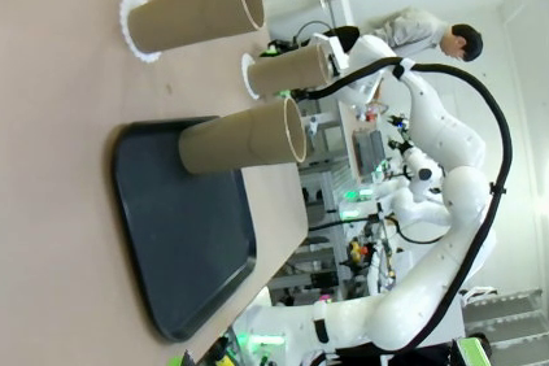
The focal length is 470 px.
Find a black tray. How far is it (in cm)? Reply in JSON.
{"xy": [187, 223], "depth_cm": 61.6}
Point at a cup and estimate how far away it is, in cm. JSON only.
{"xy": [222, 5], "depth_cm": 50.2}
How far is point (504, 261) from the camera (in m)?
5.188
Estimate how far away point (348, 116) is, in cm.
244.7
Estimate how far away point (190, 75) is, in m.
0.699
